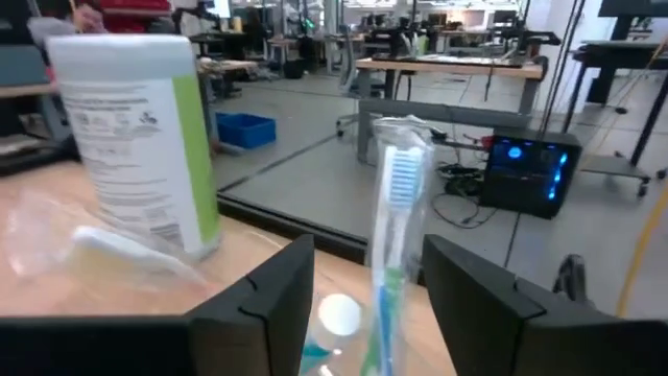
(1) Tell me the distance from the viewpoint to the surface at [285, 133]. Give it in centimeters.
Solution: 355.7 cm
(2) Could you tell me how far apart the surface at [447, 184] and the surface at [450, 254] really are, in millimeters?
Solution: 2468 mm
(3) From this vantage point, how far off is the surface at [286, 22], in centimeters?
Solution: 509.5 cm
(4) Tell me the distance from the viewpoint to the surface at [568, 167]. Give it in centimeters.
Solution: 193.9 cm
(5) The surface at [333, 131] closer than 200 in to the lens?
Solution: yep
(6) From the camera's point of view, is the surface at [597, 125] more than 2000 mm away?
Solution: yep
